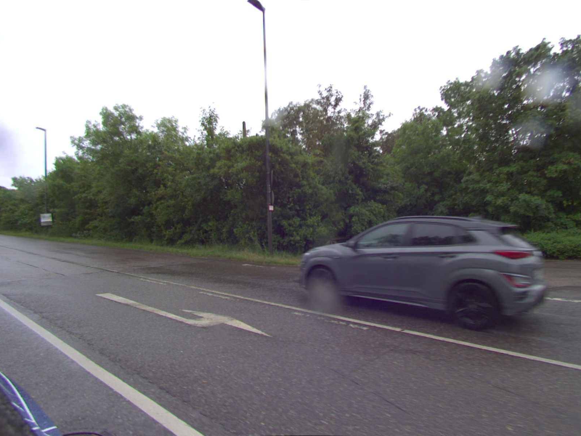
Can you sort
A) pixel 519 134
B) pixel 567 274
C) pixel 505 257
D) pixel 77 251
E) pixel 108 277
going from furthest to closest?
1. pixel 519 134
2. pixel 77 251
3. pixel 108 277
4. pixel 505 257
5. pixel 567 274

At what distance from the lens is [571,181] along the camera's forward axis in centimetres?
1943

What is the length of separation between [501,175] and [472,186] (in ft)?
7.87

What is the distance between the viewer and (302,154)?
14472 millimetres

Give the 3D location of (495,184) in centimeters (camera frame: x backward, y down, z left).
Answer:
(-2000, -182, -1159)

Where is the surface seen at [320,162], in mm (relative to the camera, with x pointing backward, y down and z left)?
(-19816, -2962, -1673)

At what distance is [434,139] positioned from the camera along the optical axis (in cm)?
2426

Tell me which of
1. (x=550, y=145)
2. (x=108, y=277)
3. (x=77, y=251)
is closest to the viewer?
(x=108, y=277)

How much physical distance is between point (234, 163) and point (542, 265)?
11309 millimetres

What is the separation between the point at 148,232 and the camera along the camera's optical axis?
894 inches

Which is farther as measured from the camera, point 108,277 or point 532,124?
point 532,124

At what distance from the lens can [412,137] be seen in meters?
25.8

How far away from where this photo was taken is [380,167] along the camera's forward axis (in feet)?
67.4

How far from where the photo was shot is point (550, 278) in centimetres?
412

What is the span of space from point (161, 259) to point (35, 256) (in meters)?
6.68

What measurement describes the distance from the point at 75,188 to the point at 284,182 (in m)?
23.4

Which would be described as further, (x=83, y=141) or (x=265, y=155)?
(x=83, y=141)

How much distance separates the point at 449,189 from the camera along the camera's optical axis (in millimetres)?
23863

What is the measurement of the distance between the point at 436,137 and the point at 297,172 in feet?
43.9

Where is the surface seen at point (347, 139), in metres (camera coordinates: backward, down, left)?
(-18.39, -3.91, -2.92)

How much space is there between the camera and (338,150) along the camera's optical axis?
59.8 ft

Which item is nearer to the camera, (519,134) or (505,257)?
(505,257)

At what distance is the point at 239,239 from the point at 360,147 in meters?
7.89
